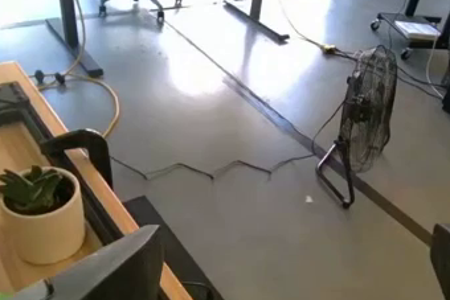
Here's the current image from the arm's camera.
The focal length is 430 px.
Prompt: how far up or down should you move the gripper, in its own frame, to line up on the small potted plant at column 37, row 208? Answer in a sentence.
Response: The up/down move of the end effector in its own frame that lines it up with the small potted plant at column 37, row 208 is 13.3 centimeters down.

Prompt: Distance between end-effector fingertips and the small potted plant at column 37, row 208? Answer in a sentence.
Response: The fingertips are 39.5 centimeters from the small potted plant at column 37, row 208.

